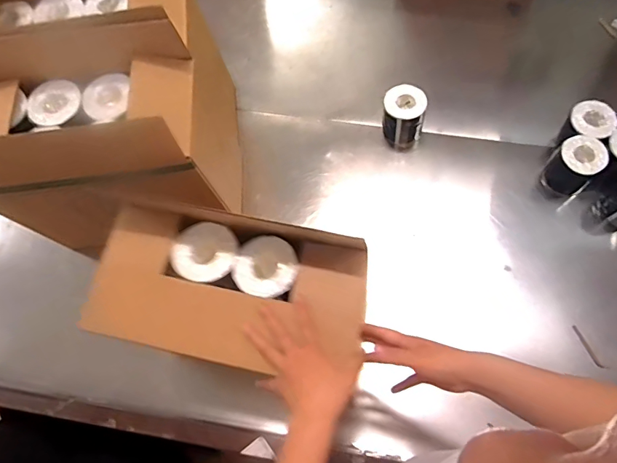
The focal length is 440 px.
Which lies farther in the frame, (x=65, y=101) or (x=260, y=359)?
(x=65, y=101)

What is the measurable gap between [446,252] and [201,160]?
585 millimetres

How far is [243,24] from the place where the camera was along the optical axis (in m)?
1.300

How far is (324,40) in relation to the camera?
1205 millimetres

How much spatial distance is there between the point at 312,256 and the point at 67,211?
0.524m

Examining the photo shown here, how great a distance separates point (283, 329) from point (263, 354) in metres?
0.042

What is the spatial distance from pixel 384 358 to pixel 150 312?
0.341 m

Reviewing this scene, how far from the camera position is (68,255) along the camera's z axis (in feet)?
3.495

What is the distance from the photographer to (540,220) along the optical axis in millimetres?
977

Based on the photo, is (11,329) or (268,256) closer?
(268,256)

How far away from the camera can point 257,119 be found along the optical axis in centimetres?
111.1

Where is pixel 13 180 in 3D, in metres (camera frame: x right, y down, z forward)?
(-0.495, -0.085, 0.796)

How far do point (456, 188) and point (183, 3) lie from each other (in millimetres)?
676

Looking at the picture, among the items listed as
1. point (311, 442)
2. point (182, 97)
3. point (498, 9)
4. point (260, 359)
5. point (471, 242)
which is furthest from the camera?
point (498, 9)

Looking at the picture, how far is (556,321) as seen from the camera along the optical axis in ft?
2.915

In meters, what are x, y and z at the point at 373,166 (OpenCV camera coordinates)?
(0.159, -0.157, 1.058)

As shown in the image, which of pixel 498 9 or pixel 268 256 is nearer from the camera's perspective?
pixel 268 256

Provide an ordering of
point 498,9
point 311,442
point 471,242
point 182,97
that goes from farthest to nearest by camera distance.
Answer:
1. point 498,9
2. point 471,242
3. point 182,97
4. point 311,442

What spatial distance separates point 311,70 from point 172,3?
48.3 centimetres

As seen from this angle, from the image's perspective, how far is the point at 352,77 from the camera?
1.173 metres

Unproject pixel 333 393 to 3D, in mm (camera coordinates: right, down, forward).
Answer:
(32, 202, 549)

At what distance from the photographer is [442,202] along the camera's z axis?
1020 mm

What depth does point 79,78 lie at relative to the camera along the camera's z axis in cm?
83.3
